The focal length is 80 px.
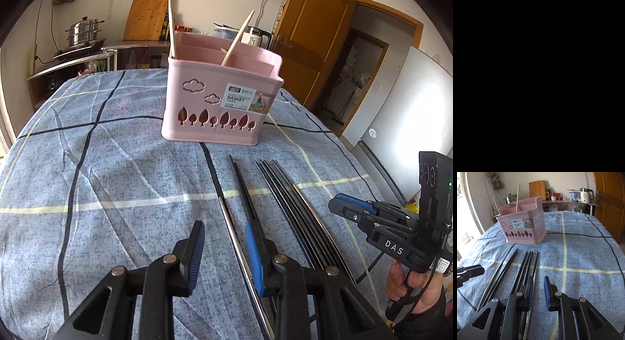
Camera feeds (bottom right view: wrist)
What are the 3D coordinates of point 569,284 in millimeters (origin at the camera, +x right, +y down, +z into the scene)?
(54, 53, 137)

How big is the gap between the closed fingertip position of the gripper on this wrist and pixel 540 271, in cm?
4.3

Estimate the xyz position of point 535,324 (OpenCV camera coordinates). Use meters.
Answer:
(-0.008, 0.110, 0.093)

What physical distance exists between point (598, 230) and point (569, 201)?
0.99 m

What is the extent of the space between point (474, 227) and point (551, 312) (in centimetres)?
165.0

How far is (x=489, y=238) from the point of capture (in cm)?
35.2

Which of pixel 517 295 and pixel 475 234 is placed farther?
pixel 475 234

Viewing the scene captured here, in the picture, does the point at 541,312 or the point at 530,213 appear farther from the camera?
the point at 530,213

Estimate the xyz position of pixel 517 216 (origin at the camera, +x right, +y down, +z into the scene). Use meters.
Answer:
(-0.062, -0.108, 0.194)

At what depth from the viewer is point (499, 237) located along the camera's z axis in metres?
0.32

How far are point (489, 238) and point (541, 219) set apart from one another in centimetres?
29.5

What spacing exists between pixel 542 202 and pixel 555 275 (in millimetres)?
1199

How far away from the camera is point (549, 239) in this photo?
0.828ft

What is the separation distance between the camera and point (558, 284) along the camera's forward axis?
142 millimetres

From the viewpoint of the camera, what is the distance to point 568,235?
25.8 centimetres

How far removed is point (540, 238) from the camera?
0.25 meters

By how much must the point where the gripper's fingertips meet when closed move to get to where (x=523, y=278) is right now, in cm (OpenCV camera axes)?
(-3.3, 0.8, 3.5)

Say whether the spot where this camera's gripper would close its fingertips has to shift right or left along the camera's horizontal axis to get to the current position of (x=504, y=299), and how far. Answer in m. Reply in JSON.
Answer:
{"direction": "left", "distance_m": 0.035}

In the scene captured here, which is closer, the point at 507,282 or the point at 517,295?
the point at 517,295

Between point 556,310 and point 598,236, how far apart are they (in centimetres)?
29.1

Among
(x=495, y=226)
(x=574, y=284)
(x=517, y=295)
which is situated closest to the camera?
(x=517, y=295)

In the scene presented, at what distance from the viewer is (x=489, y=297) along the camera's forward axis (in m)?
0.13

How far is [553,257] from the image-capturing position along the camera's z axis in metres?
0.19

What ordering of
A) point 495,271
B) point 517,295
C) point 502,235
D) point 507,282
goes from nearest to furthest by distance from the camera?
1. point 517,295
2. point 507,282
3. point 495,271
4. point 502,235

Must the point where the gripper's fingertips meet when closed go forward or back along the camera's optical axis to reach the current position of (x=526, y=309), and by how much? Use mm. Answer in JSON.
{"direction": "back", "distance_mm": 66}

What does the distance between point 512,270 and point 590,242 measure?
23.6 cm

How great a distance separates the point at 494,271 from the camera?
0.19 meters
